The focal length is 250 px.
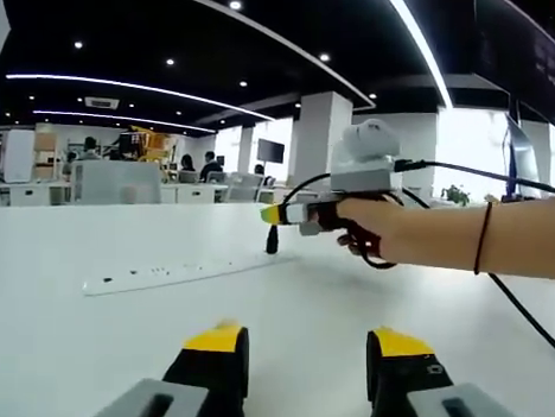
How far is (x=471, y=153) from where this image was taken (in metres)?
3.237

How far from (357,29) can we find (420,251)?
10.644 ft

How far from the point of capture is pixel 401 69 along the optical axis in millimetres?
3044

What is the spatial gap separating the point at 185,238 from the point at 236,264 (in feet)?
0.505

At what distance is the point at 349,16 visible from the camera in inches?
85.32

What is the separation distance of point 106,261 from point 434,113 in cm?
514.0

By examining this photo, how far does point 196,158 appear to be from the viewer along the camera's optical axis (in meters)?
5.931

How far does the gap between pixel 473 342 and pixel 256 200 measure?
2729mm

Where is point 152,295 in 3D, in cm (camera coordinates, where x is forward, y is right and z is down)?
(20.3, -11.8, 7.9)

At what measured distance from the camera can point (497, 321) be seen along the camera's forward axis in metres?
0.157

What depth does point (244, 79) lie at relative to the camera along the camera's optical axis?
4.188 m

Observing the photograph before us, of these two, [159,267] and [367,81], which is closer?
[159,267]

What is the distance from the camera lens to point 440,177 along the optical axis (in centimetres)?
373.5

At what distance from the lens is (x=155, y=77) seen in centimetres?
394.4

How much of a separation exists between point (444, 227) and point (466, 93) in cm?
451.7

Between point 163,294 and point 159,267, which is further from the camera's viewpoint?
point 159,267

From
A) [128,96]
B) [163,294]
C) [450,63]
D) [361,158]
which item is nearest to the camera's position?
[163,294]

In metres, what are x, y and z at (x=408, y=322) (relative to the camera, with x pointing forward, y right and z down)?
(0.184, 0.114, 0.102)

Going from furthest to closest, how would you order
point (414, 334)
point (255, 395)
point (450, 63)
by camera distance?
point (450, 63) > point (414, 334) > point (255, 395)

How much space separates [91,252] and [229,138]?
5.866m

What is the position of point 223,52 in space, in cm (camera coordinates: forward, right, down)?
(327.0, -88.8, -238.0)

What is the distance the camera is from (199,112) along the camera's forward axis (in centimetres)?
561.4
